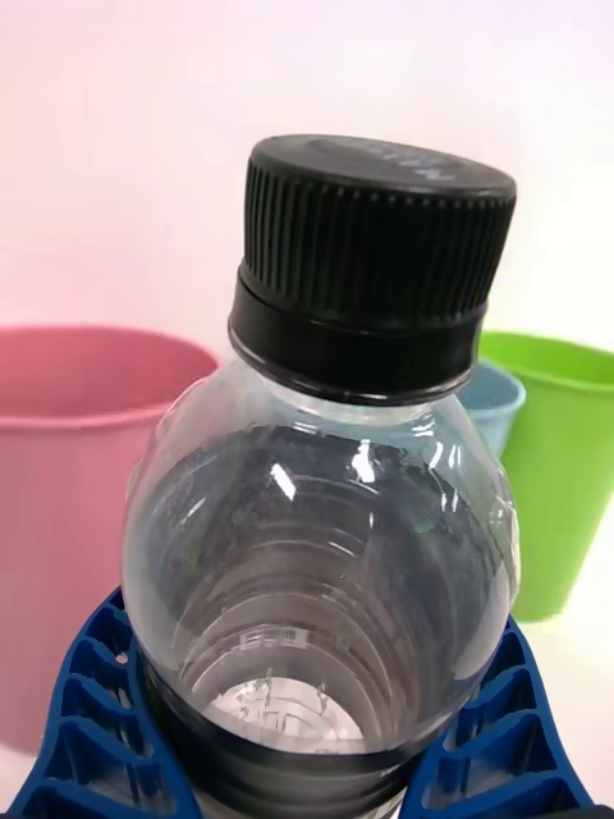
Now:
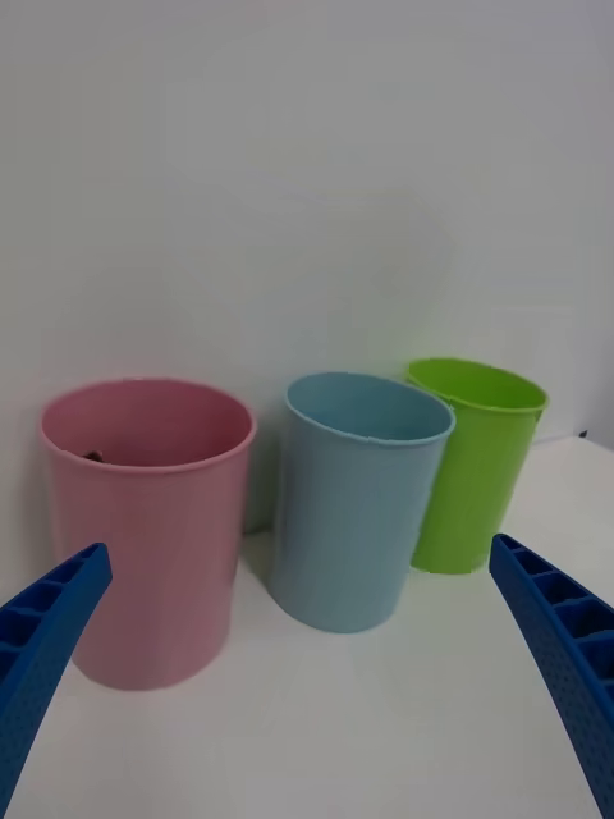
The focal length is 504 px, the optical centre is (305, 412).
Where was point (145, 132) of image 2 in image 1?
out of view
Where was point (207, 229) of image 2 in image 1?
[183, 124]
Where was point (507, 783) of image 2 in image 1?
out of view
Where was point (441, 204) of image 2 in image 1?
[513, 119]
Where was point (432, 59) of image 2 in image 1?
out of view
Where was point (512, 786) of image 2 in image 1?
out of view
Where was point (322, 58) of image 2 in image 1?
out of view
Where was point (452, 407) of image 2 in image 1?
[521, 382]
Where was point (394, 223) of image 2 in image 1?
[447, 140]
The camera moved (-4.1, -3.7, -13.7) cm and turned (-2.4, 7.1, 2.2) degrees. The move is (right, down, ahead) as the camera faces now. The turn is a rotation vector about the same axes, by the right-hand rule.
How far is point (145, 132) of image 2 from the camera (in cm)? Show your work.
Same point in image 1: out of view, so can't triangulate
Estimated depth: about 39.2 cm
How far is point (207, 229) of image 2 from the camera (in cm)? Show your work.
Same point in image 1: (183, 124)
Lens distortion: small
Corrected for the turn = (183, 124) rotated by (2.4, -7.1, -2.2) degrees = (98, 89)
Parallax in y = 89 - 229 = -140 px
Pixels from centre = 89 - 412 = -323 px
Depth = (focal length * move down - pixels from centre * move ahead) / parallax = (504 * (-3.7) - (-323) * (-13.7)) / (-140) = (-1864.8 - 4425.1) / (-140) = -6289.9 / (-140) = 44.9 cm
